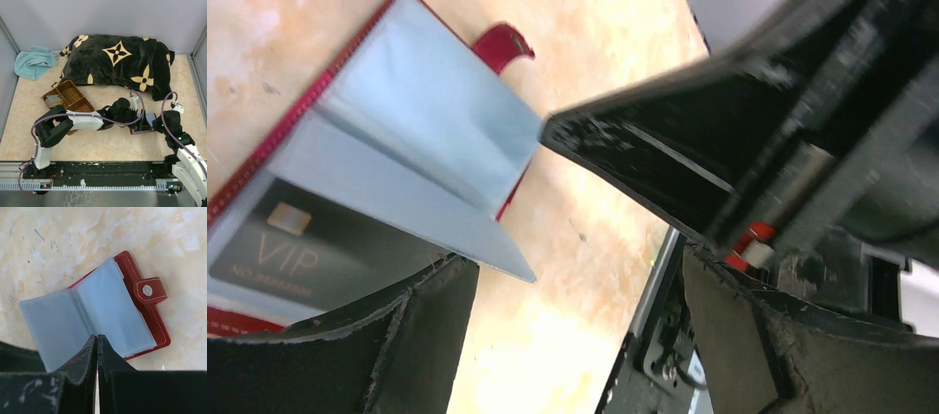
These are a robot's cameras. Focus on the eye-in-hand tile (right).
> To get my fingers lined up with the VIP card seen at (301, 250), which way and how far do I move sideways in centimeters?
10.3 cm to the left.
